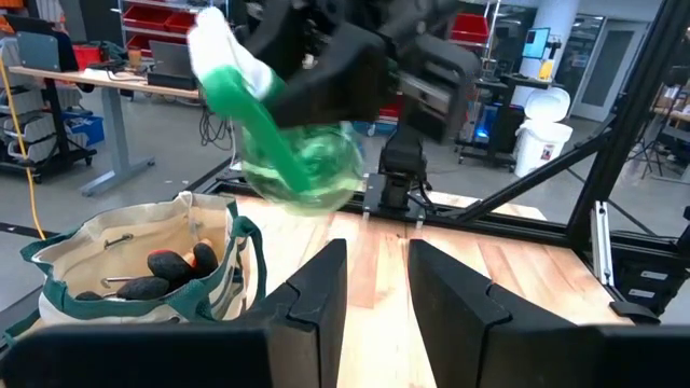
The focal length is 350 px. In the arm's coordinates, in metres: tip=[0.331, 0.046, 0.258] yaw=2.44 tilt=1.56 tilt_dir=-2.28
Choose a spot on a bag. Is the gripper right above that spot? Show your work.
Bag: pixel (90, 254)
Going straight down, the gripper lands: below the picture
Error right in the picture ≈ -0.236 m
Error up in the picture ≈ 0.184 m
Picture right, in the arm's axes = (cos(yaw), sin(yaw)) = (cos(2.44), sin(2.44)) = (-0.764, 0.645)
Picture up, in the arm's axes = (-sin(yaw), cos(yaw)) = (-0.645, -0.764)
Move = error right · picture right + error up · picture up = -0.236 · (-0.764, 0.645) + 0.184 · (-0.645, -0.764) = (0.062, -0.293) m
Goal = tip + move = (0.331, 0.046) + (0.062, -0.293) = (0.393, -0.247) m
Length of the move = √(0.062² + (-0.293)²) = 0.299 m
Lined up (within 0.02 m)? 0.299 ≥ 0.02, so no
